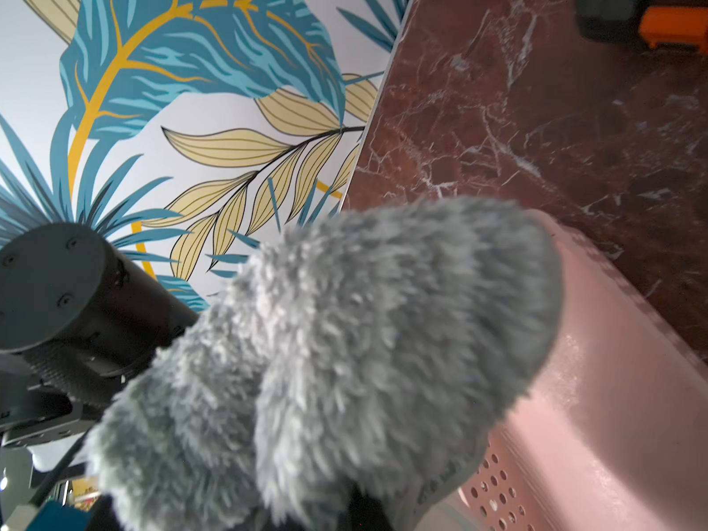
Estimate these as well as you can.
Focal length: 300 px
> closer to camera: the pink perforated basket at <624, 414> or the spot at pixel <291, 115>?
the pink perforated basket at <624, 414>
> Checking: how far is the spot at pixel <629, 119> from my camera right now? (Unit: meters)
0.283 m
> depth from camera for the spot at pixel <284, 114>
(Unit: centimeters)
54.0 cm
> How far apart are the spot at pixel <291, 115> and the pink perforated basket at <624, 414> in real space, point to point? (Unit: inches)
22.9 in
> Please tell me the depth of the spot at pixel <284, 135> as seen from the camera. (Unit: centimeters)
56.3 cm
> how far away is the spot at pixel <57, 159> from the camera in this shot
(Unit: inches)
15.8 in
